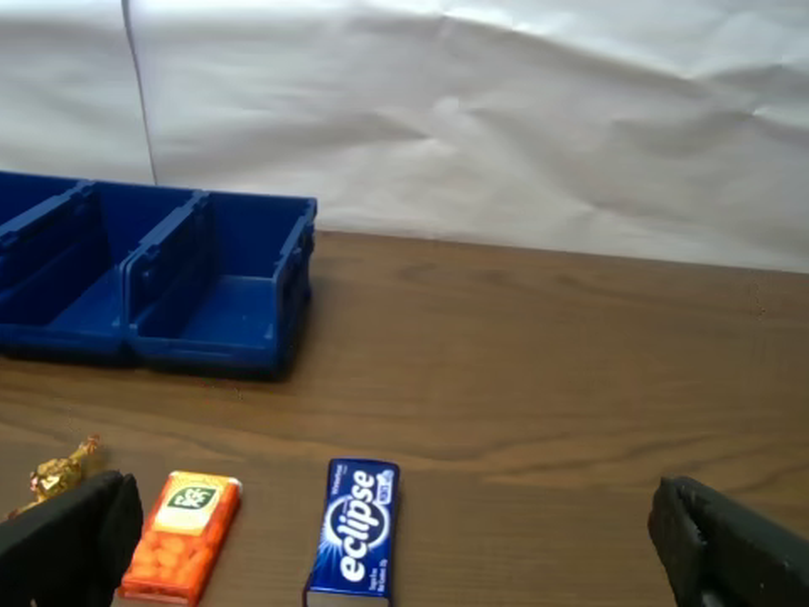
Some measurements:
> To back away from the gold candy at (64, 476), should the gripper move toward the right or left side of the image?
Right
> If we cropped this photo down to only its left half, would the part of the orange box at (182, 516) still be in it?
Yes
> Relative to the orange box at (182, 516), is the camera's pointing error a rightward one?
Yes
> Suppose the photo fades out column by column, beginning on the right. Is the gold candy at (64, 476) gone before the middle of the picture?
No
